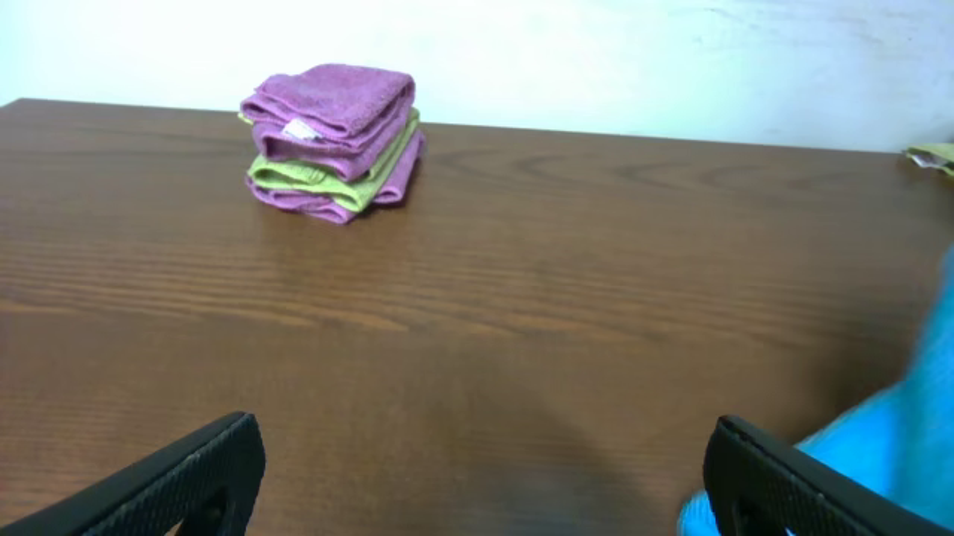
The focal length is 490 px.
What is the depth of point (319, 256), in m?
0.38
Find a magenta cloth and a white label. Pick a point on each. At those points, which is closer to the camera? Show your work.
Magenta cloth: pixel (349, 99), depth ≈ 39.9 cm
White label: pixel (295, 128), depth ≈ 35.7 cm
Depths: 35.7 < 39.9
Closer: white label
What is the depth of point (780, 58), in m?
0.56
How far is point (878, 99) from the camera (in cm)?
58.5
